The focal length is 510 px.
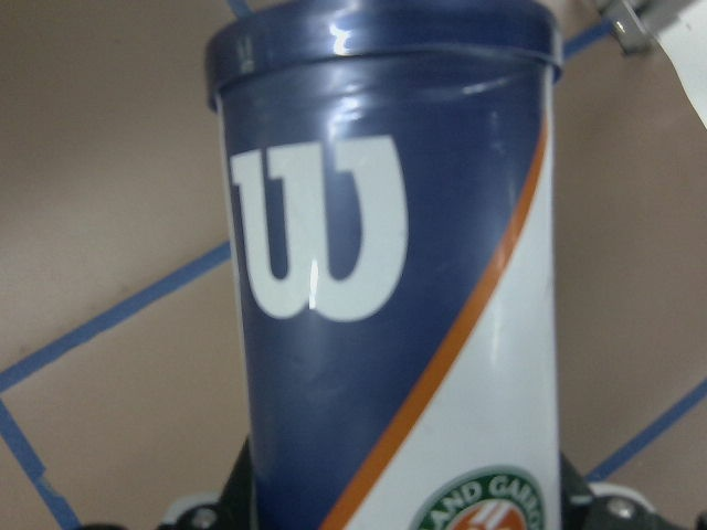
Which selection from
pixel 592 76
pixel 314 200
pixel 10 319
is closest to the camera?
pixel 314 200

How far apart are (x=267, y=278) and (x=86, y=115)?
0.261 m

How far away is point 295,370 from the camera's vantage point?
96 millimetres

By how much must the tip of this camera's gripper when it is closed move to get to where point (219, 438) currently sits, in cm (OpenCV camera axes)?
(-9.1, 4.2, 13.8)

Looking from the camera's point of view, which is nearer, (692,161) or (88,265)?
(88,265)

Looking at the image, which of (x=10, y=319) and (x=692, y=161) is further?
(x=692, y=161)

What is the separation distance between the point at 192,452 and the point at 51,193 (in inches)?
6.66

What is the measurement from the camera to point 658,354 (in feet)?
1.120

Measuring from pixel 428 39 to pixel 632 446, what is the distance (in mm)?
342

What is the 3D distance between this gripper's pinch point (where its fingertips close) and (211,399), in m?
0.170

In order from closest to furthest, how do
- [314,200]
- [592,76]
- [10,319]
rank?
[314,200], [10,319], [592,76]

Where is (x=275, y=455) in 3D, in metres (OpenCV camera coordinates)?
(-0.016, 0.038, 0.104)

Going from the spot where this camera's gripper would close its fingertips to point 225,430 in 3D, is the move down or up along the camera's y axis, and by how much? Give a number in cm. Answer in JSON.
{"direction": "down", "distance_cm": 3.7}

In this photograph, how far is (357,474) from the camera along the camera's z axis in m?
0.094

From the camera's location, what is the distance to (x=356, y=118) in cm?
8.4

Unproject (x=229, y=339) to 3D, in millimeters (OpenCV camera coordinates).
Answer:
(-74, 43, 302)

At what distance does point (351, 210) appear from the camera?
0.087 m

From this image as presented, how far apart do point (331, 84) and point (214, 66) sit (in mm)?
26

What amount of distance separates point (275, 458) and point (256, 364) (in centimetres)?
1.9

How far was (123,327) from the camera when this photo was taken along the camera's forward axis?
0.294 meters

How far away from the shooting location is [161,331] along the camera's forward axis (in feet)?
0.975

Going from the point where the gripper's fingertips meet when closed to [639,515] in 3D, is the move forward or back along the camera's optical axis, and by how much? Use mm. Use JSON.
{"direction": "back", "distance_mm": 58}

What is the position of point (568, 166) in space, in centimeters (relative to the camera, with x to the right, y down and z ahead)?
(14.1, -6.7, 33.9)

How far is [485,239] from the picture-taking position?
8.9 centimetres

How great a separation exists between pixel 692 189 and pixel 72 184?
15.68 inches

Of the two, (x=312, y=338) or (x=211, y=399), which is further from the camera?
(x=211, y=399)

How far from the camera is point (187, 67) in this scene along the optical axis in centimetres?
30.7
